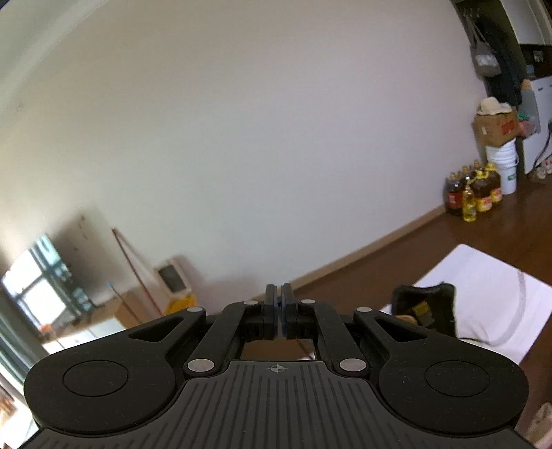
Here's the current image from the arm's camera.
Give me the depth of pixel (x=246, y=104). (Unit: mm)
1410 mm
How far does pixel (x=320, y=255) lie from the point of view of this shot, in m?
1.83 m
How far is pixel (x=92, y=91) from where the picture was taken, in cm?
123 cm
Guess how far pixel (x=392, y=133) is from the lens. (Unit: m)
1.53 m
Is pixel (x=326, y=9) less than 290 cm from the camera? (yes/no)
yes
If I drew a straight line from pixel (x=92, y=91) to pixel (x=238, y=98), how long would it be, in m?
1.04 m
